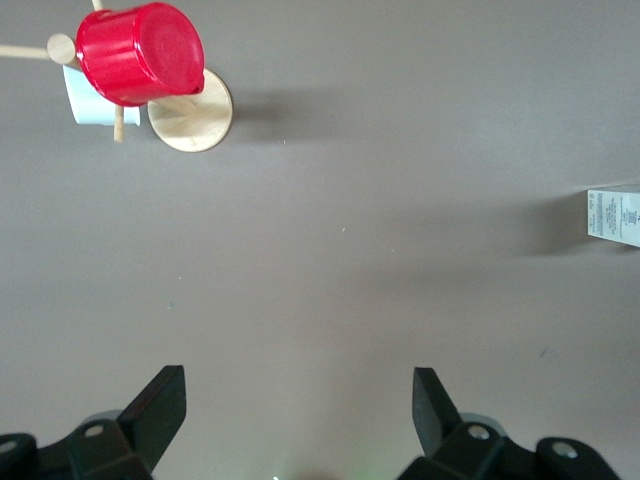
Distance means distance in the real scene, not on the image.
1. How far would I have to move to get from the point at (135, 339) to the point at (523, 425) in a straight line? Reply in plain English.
I get 685 millimetres.
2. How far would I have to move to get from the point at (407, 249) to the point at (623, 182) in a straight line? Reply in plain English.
I get 346 millimetres.
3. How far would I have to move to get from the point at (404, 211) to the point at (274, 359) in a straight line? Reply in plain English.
I get 326 millimetres.
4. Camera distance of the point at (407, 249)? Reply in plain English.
The camera is 616 millimetres from the point at (407, 249).
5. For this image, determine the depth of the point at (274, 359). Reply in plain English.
Approximately 654 millimetres.
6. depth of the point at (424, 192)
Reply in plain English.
I'd estimate 599 millimetres.
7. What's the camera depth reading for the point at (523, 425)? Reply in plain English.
The point at (523, 425) sits about 670 millimetres away.
